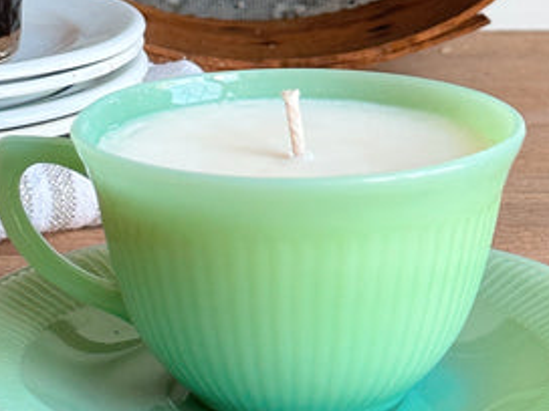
- Depth of the jadeite teacup located at (x=283, y=232) from the viewer? A rough figure will do.
- Around 48 cm.
